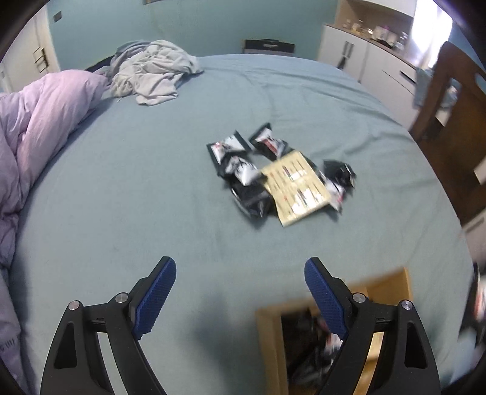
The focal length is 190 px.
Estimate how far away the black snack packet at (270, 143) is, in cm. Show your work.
True size ≈ 3.6 cm
Edges: (260, 153), (277, 138)
Size in pixels = √((277 − 260)² + (153 − 138)²) = 23 px
Depth = focal length × true size ÷ size in pixels = 190 × 3.6 ÷ 23 = 29.7 cm
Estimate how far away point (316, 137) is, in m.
0.33
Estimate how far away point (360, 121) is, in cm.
38.5
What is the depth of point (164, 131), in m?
0.33
